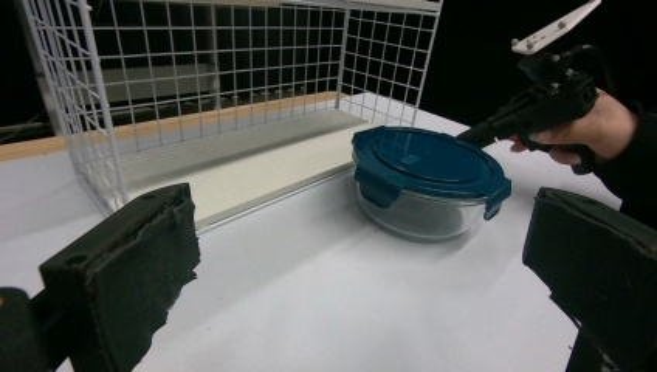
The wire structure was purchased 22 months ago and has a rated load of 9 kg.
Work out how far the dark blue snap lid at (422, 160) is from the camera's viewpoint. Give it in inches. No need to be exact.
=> 14
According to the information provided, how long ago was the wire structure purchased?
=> 22 months ago.
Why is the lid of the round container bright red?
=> The lid is not bright red; it is dark blue.
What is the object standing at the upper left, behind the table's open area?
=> A white wire rack.
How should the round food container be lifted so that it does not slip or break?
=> Grip both sides firmly and keep it level.
